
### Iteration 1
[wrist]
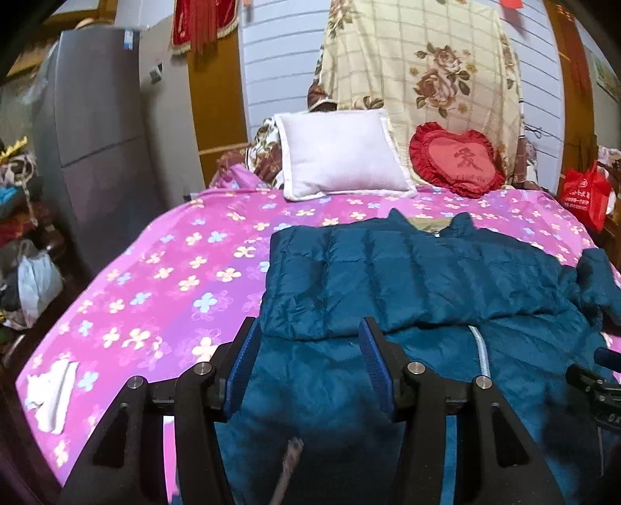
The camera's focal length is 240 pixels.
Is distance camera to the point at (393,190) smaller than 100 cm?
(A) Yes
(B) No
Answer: (A)

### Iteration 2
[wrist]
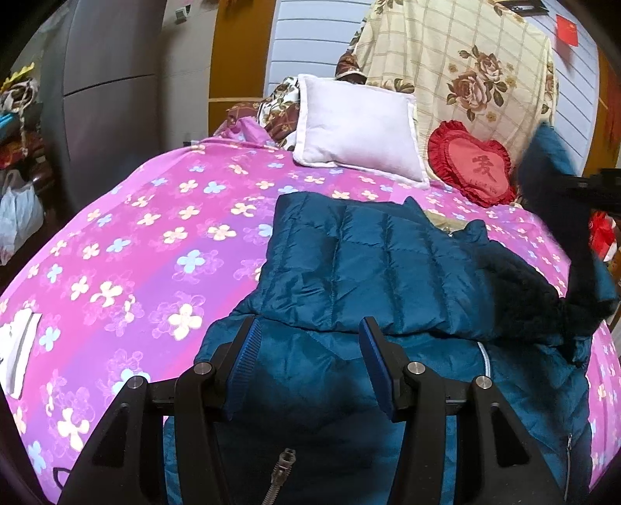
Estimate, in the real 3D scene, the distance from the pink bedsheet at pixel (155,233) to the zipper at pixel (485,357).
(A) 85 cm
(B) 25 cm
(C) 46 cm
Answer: (C)
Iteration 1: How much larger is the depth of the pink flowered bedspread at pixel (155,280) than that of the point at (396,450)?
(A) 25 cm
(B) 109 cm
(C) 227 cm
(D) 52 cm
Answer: (A)

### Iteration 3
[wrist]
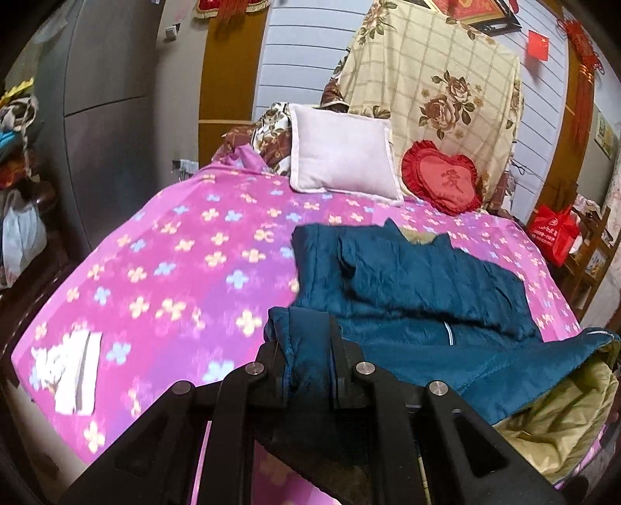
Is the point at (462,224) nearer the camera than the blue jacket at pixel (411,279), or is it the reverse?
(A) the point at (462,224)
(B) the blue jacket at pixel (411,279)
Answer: (B)

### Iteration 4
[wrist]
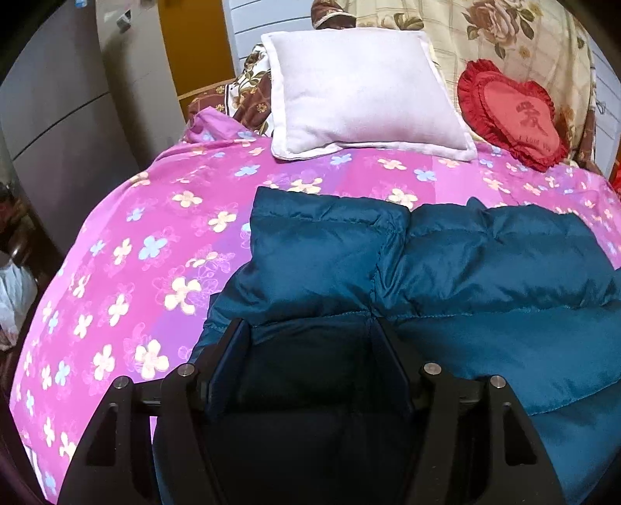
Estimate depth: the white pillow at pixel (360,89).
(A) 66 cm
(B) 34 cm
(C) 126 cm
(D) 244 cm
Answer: (B)
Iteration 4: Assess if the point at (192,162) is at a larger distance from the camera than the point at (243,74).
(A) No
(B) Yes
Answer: (A)
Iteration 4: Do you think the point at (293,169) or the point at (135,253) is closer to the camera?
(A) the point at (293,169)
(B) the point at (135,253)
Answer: (B)
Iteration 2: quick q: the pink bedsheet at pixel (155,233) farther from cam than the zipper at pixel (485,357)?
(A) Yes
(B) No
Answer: (A)
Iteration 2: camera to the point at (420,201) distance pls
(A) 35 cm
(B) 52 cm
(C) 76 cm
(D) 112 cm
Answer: (B)
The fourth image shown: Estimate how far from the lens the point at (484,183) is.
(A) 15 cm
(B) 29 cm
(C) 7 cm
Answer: (B)
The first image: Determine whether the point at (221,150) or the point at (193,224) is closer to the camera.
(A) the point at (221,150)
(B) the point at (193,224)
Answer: (B)
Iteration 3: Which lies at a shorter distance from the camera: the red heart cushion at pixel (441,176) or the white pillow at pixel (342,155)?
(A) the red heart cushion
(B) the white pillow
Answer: (B)
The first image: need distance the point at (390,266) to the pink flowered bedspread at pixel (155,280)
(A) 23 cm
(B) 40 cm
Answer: (B)
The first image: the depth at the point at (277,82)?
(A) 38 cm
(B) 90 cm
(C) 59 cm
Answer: (B)
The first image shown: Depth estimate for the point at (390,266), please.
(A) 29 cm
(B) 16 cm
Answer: (A)
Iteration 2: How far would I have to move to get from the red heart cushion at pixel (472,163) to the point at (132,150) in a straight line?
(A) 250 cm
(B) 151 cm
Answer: (B)
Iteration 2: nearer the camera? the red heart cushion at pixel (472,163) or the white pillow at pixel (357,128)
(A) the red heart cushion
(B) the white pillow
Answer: (B)
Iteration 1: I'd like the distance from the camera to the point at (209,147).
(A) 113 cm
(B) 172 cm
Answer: (A)
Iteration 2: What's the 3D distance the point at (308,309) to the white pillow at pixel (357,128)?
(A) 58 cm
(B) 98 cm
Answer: (A)
